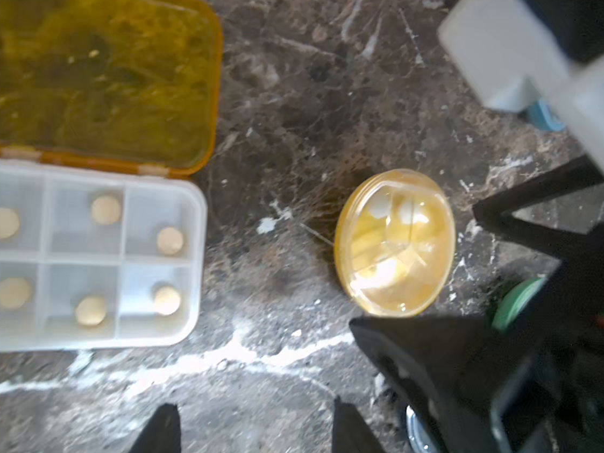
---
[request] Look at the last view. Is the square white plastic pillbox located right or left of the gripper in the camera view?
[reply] left
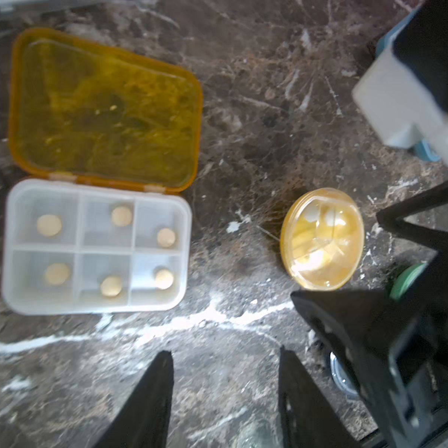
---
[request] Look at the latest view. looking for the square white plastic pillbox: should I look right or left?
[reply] left
